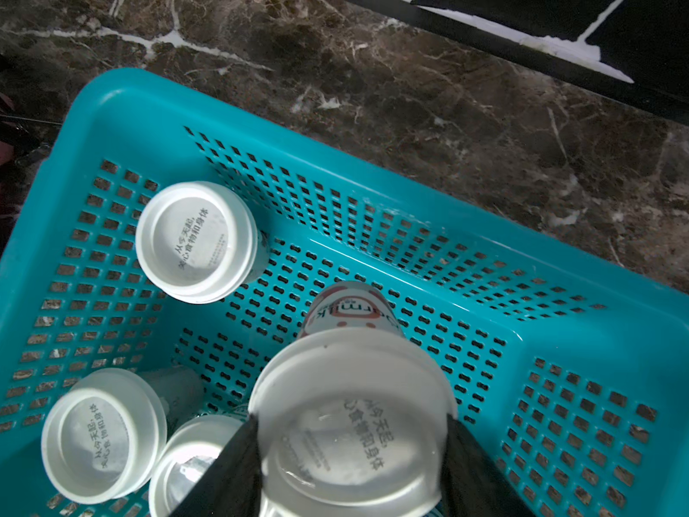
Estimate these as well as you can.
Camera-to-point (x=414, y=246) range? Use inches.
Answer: 7.4
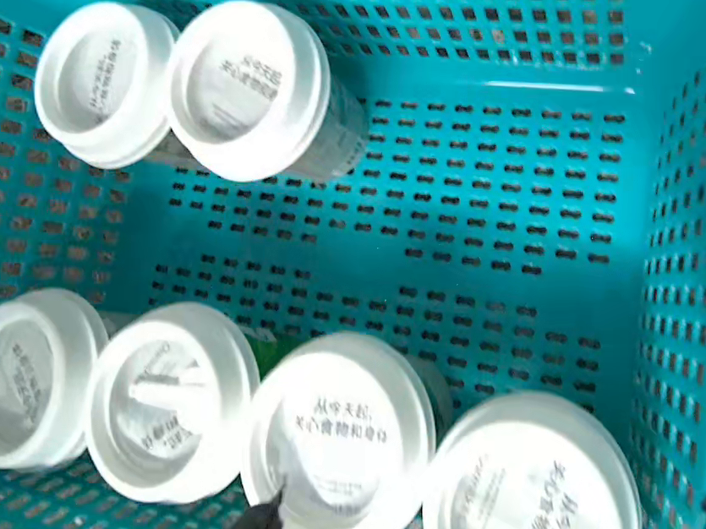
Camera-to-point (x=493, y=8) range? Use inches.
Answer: 8.9
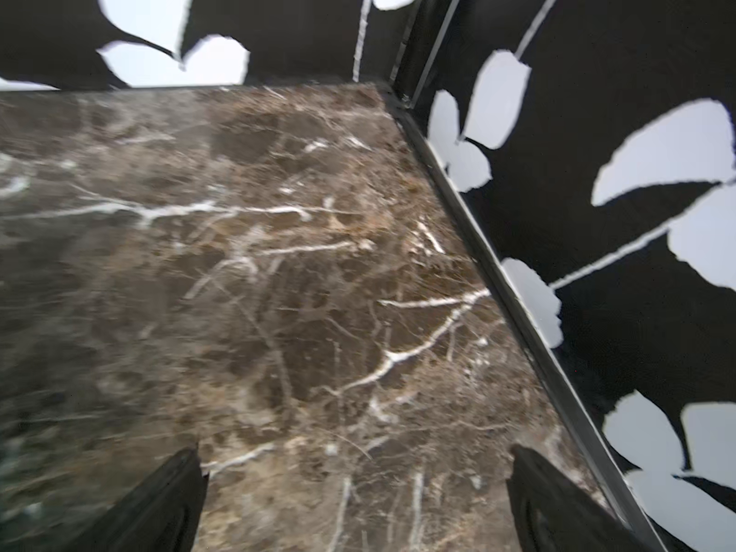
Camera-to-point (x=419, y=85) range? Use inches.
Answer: 17.5
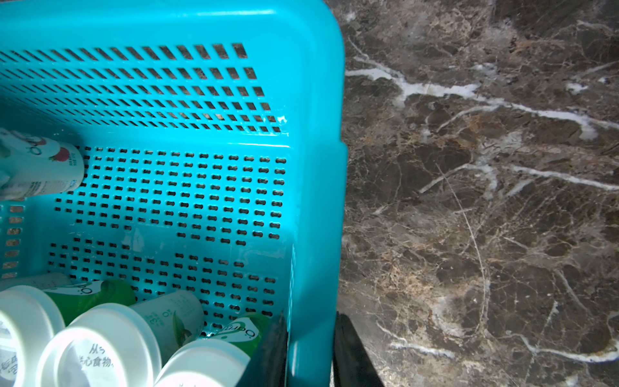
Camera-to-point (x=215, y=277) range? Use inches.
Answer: 7.8
